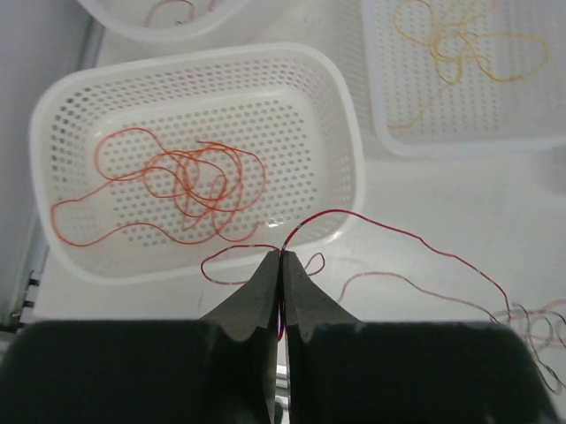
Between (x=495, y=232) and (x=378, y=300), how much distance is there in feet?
0.641

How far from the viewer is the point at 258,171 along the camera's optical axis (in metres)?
0.470

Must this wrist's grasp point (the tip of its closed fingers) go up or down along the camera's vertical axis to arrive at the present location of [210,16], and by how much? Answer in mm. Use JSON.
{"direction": "up", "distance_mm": 211}

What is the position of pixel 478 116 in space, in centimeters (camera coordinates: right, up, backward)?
(28.8, 14.9, -48.8)

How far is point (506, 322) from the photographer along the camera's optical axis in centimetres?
48.0

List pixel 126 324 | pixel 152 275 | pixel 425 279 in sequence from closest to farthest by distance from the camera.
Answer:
pixel 126 324, pixel 152 275, pixel 425 279

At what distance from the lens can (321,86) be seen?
16.68 inches

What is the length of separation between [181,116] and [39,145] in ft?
0.552

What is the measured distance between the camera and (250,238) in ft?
1.531

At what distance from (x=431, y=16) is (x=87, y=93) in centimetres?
47.4

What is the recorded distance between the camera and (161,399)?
28 millimetres

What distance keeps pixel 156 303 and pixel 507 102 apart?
56.5 centimetres

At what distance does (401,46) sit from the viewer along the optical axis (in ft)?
1.594

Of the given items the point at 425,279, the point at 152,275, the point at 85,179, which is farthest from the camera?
the point at 425,279

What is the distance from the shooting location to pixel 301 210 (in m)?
0.471

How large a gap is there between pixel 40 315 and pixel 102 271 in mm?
170

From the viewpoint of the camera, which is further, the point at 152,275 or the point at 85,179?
the point at 85,179

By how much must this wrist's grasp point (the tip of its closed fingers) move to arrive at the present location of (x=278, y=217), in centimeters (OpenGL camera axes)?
(0.1, 2.0, -32.0)

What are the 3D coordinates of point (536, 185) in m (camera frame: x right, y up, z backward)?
(0.373, 0.049, -0.488)

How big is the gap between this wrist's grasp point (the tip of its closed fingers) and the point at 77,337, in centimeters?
11.9

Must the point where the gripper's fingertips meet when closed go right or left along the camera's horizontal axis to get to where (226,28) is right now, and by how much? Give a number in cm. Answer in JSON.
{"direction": "left", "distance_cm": 5.1}

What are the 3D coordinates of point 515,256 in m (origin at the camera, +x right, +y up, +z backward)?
(0.337, -0.052, -0.483)

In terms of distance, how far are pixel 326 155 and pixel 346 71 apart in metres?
0.118

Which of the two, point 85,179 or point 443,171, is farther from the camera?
point 443,171

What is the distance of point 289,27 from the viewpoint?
483 mm

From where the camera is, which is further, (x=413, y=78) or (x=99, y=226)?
(x=413, y=78)

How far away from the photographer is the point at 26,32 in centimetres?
42.9
